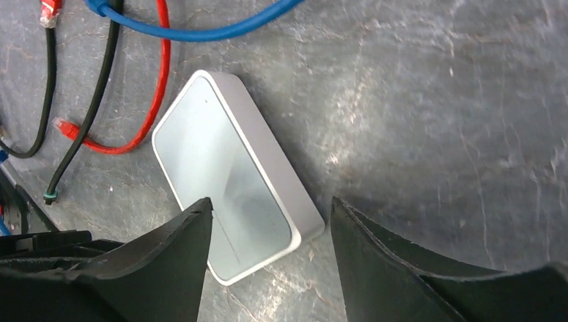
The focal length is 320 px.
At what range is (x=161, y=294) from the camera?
0.082 m

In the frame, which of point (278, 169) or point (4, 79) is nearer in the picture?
point (278, 169)

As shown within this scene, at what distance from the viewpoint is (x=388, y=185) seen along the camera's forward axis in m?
0.138

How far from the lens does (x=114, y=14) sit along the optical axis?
21.3 centimetres

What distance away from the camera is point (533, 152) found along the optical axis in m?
0.109

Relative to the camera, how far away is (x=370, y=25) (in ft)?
0.437

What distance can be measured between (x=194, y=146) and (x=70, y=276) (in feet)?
0.406

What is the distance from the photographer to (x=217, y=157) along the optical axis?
16.2 cm

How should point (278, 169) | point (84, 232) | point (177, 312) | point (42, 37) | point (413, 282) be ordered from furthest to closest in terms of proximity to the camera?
point (42, 37), point (84, 232), point (278, 169), point (177, 312), point (413, 282)

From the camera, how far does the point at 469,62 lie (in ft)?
0.379

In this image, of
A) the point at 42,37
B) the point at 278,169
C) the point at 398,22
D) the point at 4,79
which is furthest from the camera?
the point at 4,79

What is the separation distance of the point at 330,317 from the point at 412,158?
3.70 inches

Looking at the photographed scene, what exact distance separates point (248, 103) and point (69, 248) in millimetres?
150

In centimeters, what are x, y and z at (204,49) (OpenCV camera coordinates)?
(-4.8, -6.7, 19.0)

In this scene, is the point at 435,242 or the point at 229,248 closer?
the point at 435,242

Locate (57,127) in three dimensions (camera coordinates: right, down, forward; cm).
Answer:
(-24.2, -3.5, 32.9)

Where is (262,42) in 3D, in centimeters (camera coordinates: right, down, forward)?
(-1.1, -6.2, 16.5)

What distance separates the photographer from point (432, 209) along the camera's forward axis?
0.129m

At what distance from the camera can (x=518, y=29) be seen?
10.7 centimetres

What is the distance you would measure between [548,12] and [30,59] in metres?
0.450

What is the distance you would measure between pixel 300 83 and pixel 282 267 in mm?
102

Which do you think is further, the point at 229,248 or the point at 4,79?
the point at 4,79
